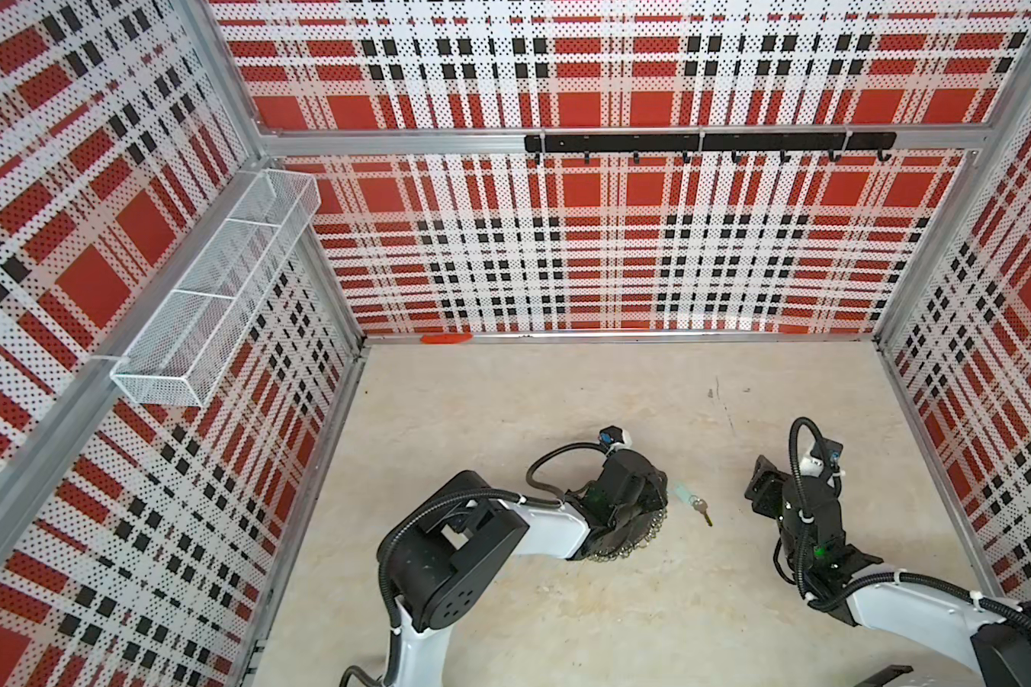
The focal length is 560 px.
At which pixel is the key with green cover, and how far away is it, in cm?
(698, 504), 97.9 cm
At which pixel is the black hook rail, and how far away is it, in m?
(833, 142), 0.898 m
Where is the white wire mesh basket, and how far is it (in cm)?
(171, 357), 70.0 cm
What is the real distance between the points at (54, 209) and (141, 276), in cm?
12.2
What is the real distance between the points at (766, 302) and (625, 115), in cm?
53.2
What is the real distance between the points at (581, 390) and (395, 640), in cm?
66.8
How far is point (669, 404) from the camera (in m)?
1.127
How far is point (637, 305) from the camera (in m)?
1.262
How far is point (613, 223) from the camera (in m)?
1.085
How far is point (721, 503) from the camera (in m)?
0.998
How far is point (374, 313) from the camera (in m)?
1.242
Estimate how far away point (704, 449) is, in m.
1.061
